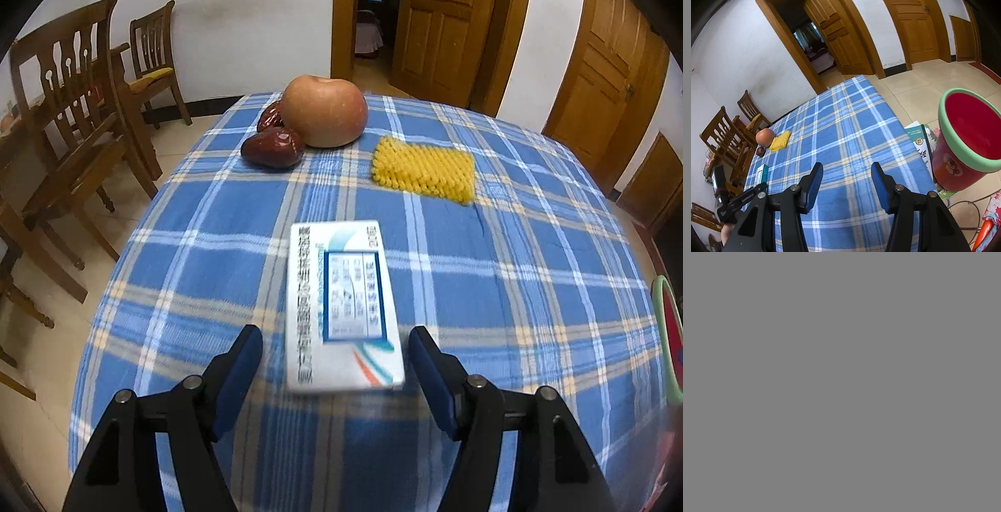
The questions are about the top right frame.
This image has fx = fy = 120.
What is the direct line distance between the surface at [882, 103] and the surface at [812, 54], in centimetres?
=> 406 centimetres.
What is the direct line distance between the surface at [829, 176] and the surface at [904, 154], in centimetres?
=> 13 centimetres.
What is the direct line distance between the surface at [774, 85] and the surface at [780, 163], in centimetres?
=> 160 centimetres.
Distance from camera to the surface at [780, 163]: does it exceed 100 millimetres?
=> Yep.
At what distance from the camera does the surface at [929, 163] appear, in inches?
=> 14 inches.
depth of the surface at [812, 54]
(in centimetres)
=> 315 centimetres.
